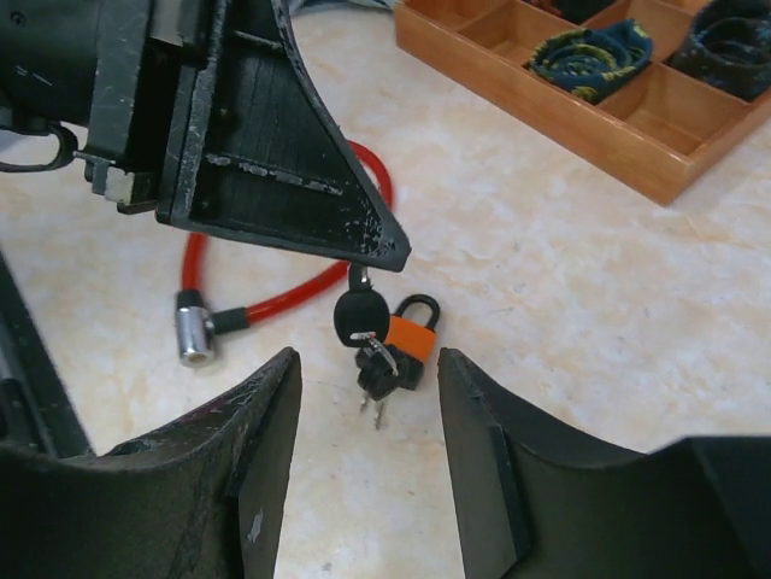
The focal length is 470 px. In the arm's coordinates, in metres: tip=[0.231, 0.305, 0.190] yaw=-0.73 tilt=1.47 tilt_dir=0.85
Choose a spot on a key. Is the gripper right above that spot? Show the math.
Key: pixel (363, 316)
Going straight down, the gripper lands at: (399, 483)
Error right in the image ≈ -0.007 m
Error up in the image ≈ 0.030 m
Image right, in the arm's axes = (cos(yaw), sin(yaw)) = (cos(-0.73), sin(-0.73)) = (0.745, -0.667)
Image up, in the arm's axes = (-sin(yaw), cos(yaw)) = (0.667, 0.745)
Move = error right · image right + error up · image up = -0.007 · (0.745, -0.667) + 0.030 · (0.667, 0.745) = (0.015, 0.027) m
Goal = tip + move = (0.231, 0.305) + (0.015, 0.027) = (0.246, 0.332) m
Distance to move = √(0.015² + 0.027²) = 0.031 m
Lined up (within 0.02 m)? 0.031 ≥ 0.02, so no
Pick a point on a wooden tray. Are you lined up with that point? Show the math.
Wooden tray: pixel (663, 129)
Going straight down, the gripper lands at: (399, 483)
Error right in the image ≈ 0.248 m
Error up in the image ≈ 0.299 m
Image right, in the arm's axes = (cos(yaw), sin(yaw)) = (cos(-0.73), sin(-0.73)) = (0.745, -0.667)
Image up, in the arm's axes = (-sin(yaw), cos(yaw)) = (0.667, 0.745)
Move = error right · image right + error up · image up = 0.248 · (0.745, -0.667) + 0.299 · (0.667, 0.745) = (0.384, 0.057) m
Goal = tip + move = (0.231, 0.305) + (0.384, 0.057) = (0.615, 0.362) m
Distance to move = √(0.384² + 0.057²) = 0.388 m
Lined up (within 0.02 m)? 0.388 ≥ 0.02, so no
